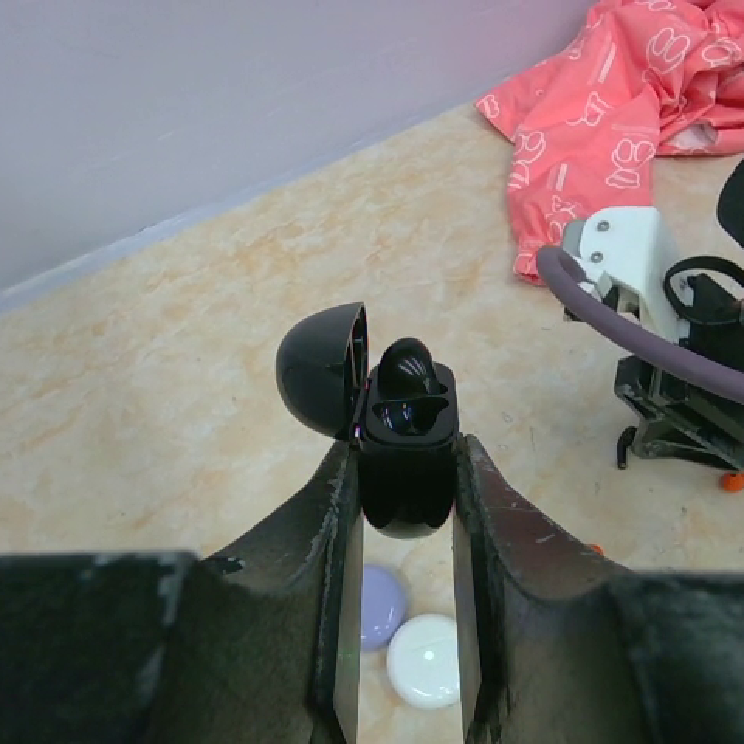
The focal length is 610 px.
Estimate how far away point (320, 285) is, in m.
0.555
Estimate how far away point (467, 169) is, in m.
0.636
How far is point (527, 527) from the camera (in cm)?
9.2
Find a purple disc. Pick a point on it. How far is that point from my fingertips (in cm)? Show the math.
Where the fingertips would meet: pixel (413, 451), depth ≈ 14.9 cm
Purple disc: pixel (382, 595), depth ≈ 35.3 cm
Ahead = object depth − fingertip depth = 35.3 − 14.9 = 20.4 cm
Right of the fingertips ≈ -1.7 cm
Down from the fingertips ≈ 11.1 cm
Total distance = √(ahead² + right² + down²) = √(20.4² + (-1.7)² + 11.1²) = 23.3 cm
